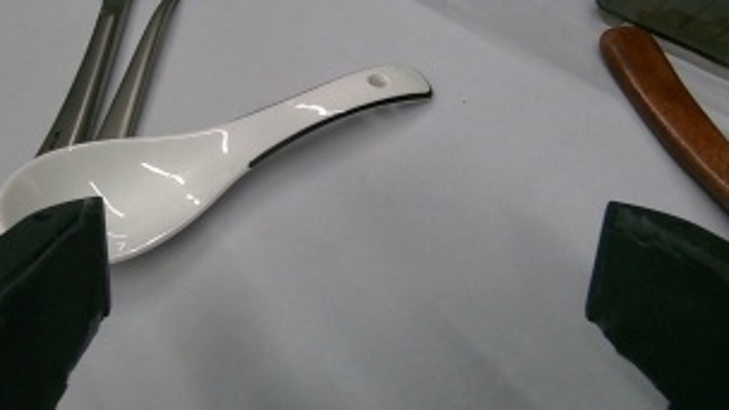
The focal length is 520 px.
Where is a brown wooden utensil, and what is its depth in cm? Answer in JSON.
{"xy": [699, 147], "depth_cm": 14.2}
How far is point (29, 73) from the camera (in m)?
0.208
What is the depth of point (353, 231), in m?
0.145
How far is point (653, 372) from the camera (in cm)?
7.4
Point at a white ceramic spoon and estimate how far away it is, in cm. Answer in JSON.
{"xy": [183, 161], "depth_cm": 15.2}
